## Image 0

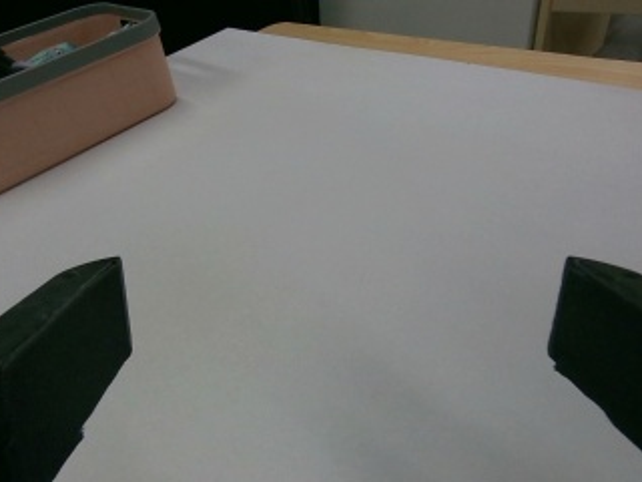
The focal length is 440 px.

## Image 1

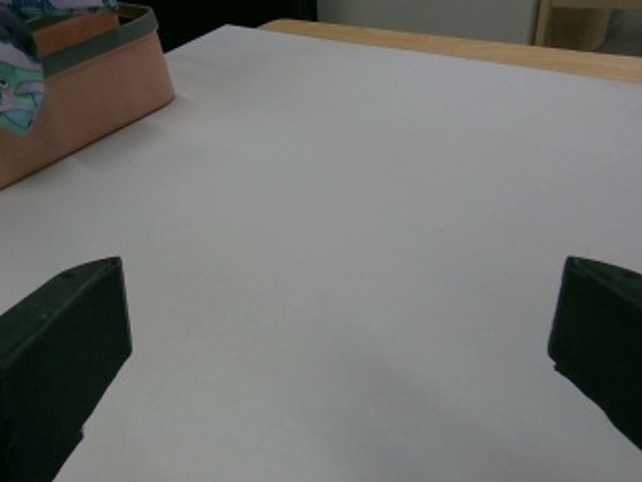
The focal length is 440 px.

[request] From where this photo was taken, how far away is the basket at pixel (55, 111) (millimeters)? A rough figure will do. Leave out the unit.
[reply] 379
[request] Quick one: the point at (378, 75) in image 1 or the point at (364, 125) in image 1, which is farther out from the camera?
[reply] point at (378, 75) in image 1
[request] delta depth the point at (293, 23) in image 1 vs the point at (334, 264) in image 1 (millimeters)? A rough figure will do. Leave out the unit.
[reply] 423
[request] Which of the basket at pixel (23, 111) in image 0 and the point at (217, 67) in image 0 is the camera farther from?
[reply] point at (217, 67) in image 0
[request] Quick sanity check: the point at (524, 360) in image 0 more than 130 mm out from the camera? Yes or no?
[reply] Yes
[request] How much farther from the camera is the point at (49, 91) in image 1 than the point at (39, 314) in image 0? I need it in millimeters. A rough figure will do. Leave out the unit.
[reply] 302
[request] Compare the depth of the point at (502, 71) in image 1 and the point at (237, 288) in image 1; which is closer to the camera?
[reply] point at (237, 288) in image 1
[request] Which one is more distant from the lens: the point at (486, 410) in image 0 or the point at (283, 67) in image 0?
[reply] point at (283, 67) in image 0
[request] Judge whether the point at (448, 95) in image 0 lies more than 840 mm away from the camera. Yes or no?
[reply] No
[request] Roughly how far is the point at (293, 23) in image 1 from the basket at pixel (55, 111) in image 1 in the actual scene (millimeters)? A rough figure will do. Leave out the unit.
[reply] 417
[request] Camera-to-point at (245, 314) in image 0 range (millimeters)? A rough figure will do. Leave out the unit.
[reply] 234
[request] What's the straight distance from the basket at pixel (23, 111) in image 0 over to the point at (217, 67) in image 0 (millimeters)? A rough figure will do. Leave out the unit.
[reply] 241
